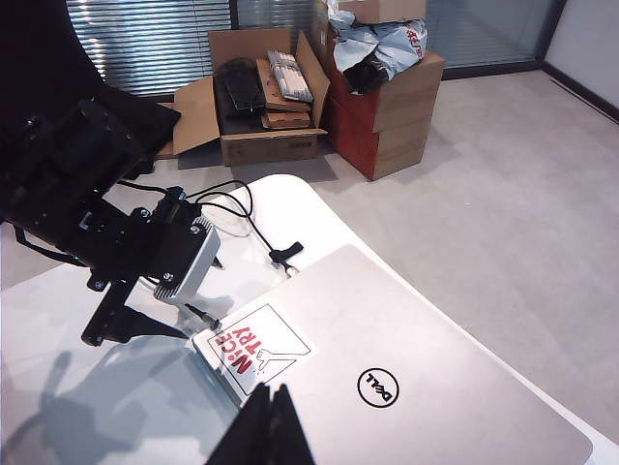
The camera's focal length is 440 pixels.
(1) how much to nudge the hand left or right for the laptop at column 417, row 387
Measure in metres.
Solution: 0.103 metres right
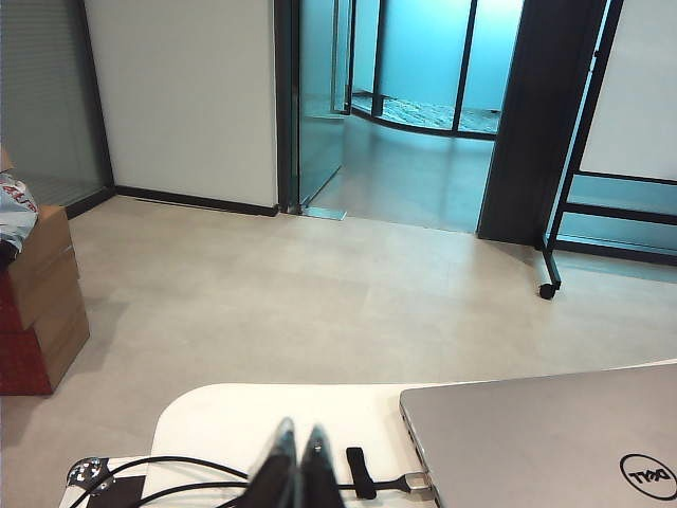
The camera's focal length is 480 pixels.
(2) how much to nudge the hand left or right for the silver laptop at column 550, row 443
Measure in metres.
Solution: 0.168 metres right
